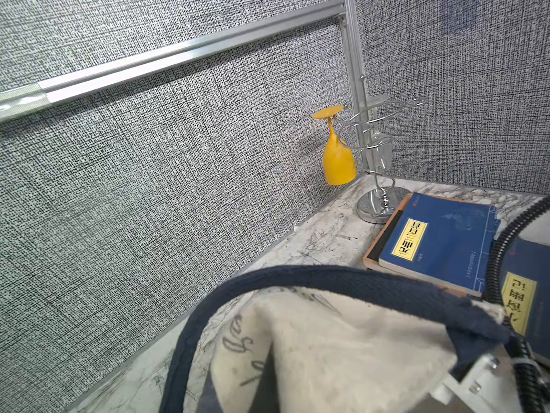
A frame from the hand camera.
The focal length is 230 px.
The surface at (x=257, y=12) and the surface at (x=255, y=153) sit about 304 mm from each other.
Of the surface at (x=251, y=202) and the surface at (x=84, y=85), the one with the larger depth is the surface at (x=251, y=202).
Between the surface at (x=84, y=85) and the surface at (x=444, y=127), the distance is 800 mm.
The surface at (x=257, y=12) has a depth from the camera of 553 mm.
The z-distance from the camera to the surface at (x=91, y=31) is 400 mm.
